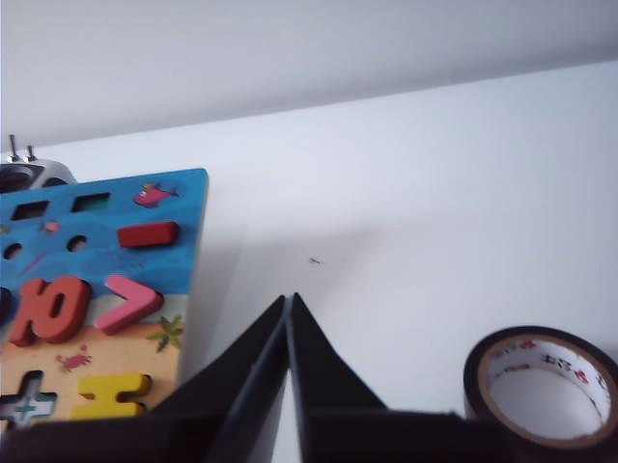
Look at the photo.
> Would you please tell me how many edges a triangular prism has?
A triangular prism has nine edges.
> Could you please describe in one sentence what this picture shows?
A dark, pointed gripper reaches over a white surface with a colourful number puzzle board on the left and a dark roll of tape on the right.
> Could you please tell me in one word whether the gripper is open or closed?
Closed
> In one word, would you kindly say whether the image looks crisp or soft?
Soft
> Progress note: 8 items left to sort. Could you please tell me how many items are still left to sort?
There are 8 items left to sort.
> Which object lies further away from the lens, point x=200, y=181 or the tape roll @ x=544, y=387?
Point x=200, y=181.
